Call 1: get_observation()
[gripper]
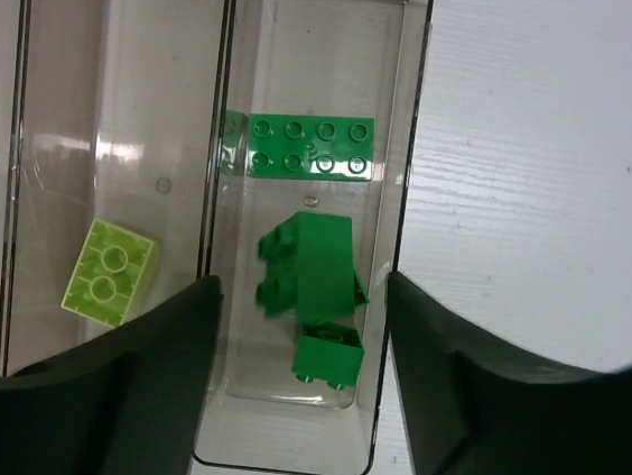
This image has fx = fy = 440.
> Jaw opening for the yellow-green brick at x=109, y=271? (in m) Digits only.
0.036
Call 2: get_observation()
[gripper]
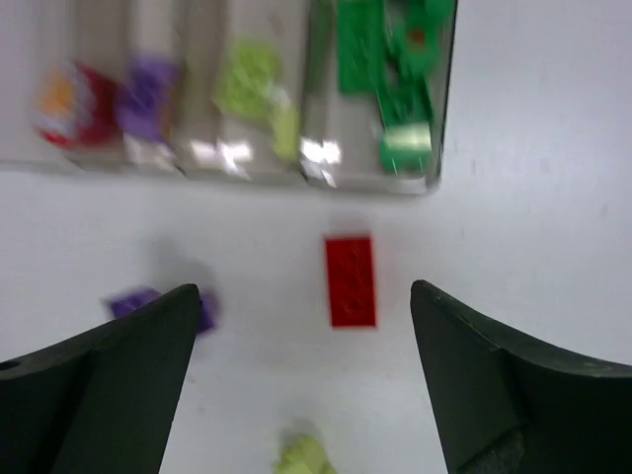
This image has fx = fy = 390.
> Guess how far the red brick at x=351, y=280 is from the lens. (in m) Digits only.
0.265
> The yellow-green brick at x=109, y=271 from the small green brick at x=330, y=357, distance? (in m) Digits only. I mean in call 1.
0.114
